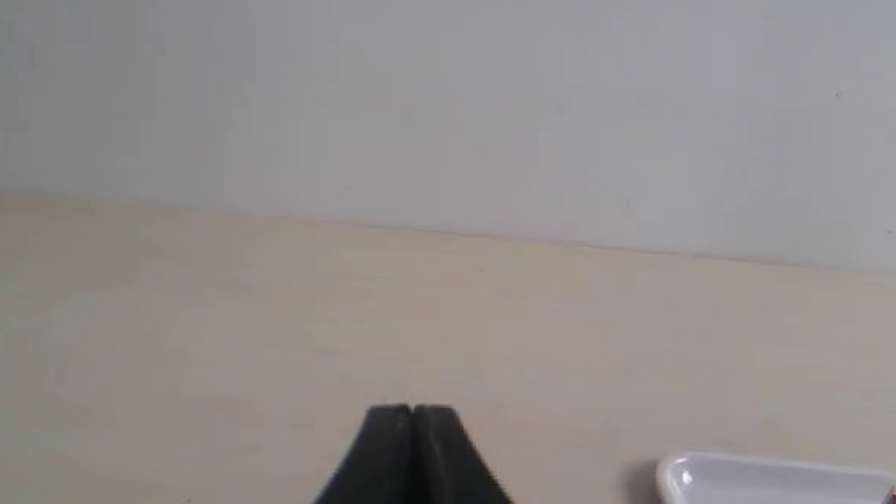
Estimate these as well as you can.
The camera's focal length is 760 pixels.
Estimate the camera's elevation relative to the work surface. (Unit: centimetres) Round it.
approximately 29 cm
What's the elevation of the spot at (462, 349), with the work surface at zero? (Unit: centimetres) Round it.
approximately 0 cm
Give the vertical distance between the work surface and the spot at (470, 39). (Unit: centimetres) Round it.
approximately 18 cm
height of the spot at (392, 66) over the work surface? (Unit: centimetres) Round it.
approximately 15 cm
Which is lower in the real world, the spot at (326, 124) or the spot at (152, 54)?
the spot at (326, 124)
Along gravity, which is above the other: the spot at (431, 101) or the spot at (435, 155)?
the spot at (431, 101)
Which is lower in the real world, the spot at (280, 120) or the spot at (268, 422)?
the spot at (268, 422)
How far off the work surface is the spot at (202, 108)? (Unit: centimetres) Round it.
approximately 10 cm
